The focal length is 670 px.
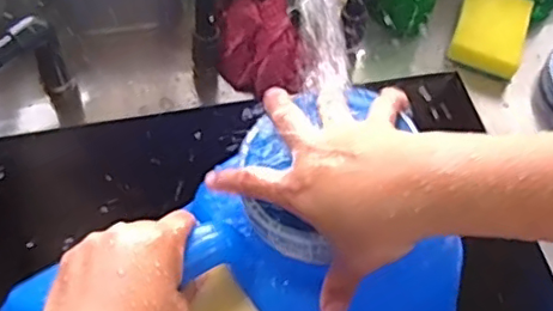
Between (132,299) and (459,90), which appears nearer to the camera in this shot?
(132,299)

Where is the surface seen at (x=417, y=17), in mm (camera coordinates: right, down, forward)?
(150, -148, 719)

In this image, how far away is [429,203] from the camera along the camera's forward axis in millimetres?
324

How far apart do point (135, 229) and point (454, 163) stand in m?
0.192

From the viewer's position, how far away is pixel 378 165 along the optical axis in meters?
0.344

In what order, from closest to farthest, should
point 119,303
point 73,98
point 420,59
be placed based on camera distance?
point 119,303
point 73,98
point 420,59

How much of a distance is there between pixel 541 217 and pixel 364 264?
3.92 inches

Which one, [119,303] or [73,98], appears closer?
[119,303]

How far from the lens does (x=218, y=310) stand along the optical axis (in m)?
0.434

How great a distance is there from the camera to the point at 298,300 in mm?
422

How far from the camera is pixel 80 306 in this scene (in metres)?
0.369

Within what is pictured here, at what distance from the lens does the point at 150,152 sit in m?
0.711

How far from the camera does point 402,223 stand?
1.096 ft

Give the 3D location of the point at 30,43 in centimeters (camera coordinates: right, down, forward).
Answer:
(-21.6, -9.8, 58.3)

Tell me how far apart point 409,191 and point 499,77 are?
42.5cm

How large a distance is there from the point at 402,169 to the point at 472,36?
411 millimetres

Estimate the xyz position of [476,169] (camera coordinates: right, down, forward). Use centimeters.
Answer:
(9.3, 0.6, 31.5)

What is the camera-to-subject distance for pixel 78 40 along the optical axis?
26.80 inches

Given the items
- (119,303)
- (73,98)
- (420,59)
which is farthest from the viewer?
(420,59)

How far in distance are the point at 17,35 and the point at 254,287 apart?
1.028 ft

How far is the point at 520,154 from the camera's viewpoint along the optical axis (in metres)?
0.312

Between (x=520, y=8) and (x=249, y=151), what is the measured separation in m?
0.429
